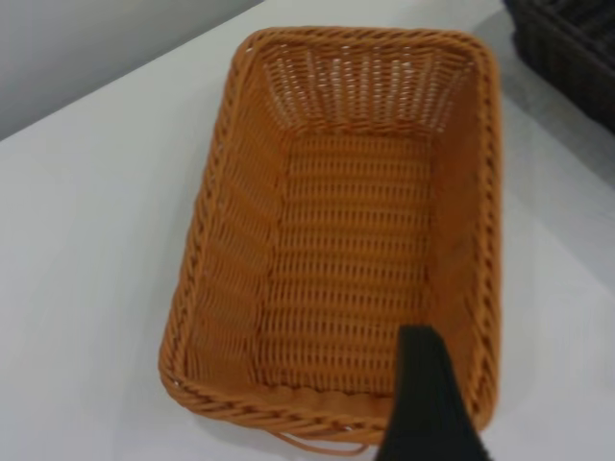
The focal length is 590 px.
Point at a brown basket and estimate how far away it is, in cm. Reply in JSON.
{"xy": [346, 231], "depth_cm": 47.4}
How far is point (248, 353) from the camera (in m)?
0.434
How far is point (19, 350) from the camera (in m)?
0.479
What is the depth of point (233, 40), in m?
0.602
